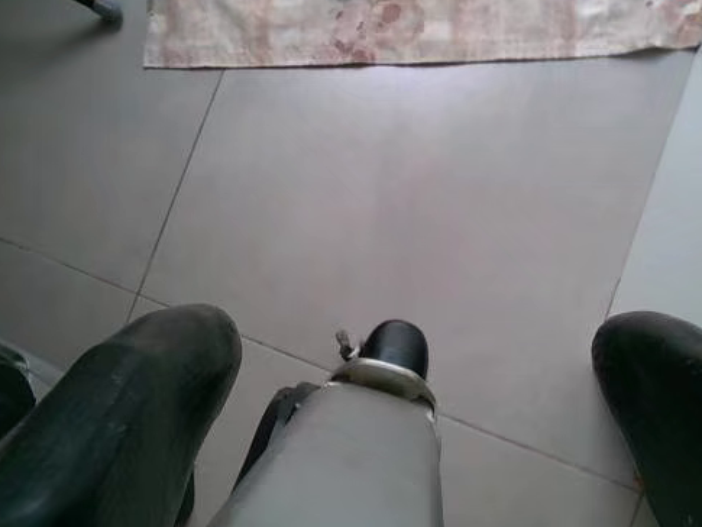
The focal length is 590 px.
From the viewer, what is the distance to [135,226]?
2.289ft

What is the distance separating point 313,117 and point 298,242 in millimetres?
144

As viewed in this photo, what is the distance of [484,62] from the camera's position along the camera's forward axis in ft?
2.093

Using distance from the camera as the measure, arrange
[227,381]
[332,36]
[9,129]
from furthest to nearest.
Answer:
[9,129]
[332,36]
[227,381]

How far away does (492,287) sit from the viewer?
61.1 centimetres

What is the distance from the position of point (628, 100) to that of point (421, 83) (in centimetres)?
22.1

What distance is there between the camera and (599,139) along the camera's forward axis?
0.610 metres

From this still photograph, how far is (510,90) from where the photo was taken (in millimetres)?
630

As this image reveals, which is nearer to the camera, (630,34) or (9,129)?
(630,34)

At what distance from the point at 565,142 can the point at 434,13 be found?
206mm

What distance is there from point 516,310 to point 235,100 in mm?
399

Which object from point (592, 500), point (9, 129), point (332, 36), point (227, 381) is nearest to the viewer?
point (227, 381)

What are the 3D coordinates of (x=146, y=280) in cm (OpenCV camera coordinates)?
(-23.7, 2.0, 68.1)

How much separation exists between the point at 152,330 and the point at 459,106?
1.979 ft

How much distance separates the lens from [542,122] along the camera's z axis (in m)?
0.622

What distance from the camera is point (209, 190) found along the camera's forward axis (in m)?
0.678

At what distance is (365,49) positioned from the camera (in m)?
0.664

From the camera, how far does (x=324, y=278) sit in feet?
2.099

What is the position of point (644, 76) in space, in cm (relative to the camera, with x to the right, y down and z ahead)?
(31.2, -19.9, 61.0)

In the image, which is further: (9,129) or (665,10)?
(9,129)

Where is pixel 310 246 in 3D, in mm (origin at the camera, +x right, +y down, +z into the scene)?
(-45, -18, 647)

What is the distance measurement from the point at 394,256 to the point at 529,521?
308 mm
